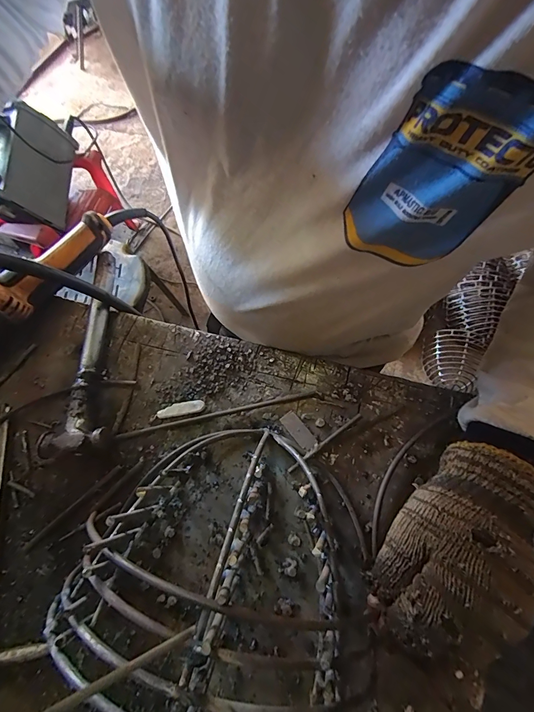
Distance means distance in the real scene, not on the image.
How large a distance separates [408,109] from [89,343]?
0.342 meters

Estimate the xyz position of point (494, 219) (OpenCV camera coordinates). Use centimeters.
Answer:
(11.3, -6.7, 17.2)

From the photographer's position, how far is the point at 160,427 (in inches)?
13.88

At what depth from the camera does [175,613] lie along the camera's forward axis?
0.957 feet

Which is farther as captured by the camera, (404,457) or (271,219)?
(404,457)

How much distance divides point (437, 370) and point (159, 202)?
144.3 cm

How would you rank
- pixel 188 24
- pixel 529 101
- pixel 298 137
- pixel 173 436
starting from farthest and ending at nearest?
pixel 173 436 > pixel 298 137 > pixel 188 24 > pixel 529 101

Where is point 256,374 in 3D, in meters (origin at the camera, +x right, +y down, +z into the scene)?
(-0.011, 0.019, 0.362)

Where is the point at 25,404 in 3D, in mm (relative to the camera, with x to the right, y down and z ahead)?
(-255, 51, 366)

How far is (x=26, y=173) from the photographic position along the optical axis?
1.107 meters

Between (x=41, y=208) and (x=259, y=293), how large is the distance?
1.292 m

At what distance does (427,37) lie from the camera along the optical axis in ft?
0.437

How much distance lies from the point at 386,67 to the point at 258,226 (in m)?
0.127

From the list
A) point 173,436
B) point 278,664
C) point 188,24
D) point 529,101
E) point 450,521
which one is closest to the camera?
point 529,101

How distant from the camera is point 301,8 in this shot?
145 millimetres

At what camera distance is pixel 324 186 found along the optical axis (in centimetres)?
20.9

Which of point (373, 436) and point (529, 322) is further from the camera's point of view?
point (373, 436)

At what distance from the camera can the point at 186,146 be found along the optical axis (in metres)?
0.242

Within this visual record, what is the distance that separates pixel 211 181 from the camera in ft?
0.853

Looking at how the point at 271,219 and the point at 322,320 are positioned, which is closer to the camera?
the point at 271,219

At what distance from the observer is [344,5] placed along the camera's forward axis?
0.139 metres

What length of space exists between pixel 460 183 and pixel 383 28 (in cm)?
7.0

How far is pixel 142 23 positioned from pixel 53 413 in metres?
0.339
